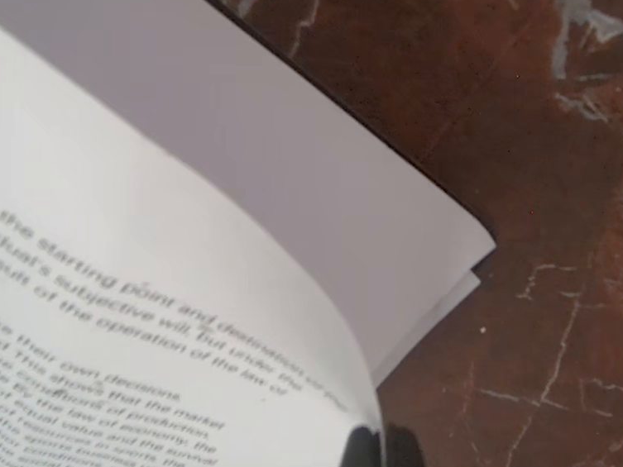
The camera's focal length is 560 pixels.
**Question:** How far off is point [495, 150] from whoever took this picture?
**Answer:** 129 mm

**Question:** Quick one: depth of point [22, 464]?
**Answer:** 158 mm

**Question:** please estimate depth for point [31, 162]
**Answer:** 120 mm

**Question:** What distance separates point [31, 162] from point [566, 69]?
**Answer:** 117 mm

